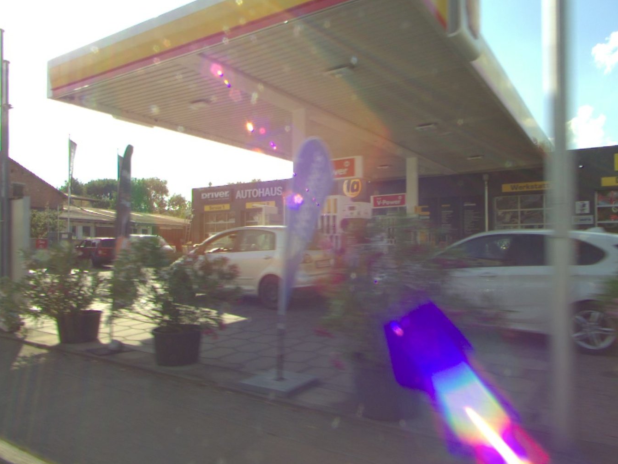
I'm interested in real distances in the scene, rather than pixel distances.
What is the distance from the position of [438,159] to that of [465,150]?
177 cm

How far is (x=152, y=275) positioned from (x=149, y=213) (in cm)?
6748

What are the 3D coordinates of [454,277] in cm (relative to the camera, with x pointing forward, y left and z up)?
(326, -107, -32)

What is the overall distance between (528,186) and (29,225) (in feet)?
63.1

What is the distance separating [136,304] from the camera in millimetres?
4259

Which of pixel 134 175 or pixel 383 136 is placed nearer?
pixel 134 175

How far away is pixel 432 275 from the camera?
3017 millimetres

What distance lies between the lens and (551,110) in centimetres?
268

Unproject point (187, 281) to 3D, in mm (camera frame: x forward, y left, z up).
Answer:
(5366, 1399, -556)

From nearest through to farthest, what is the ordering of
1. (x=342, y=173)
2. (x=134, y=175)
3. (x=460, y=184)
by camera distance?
(x=134, y=175)
(x=342, y=173)
(x=460, y=184)

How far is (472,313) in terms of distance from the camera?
6363 millimetres

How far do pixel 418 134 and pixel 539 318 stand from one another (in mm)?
9609

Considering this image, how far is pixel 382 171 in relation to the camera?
21941 mm

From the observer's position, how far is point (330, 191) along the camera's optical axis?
15.9ft

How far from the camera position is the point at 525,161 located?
19.1 m

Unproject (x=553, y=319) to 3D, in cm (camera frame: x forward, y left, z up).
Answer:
(578, -323, -111)

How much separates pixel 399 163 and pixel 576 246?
1734 cm

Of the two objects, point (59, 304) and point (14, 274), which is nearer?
point (59, 304)

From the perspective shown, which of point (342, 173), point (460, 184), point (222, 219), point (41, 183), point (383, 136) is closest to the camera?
point (342, 173)

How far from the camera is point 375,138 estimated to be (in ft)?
48.3

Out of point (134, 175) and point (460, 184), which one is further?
point (460, 184)

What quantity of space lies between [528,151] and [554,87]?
16.0 metres

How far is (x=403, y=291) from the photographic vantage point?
10.1 ft
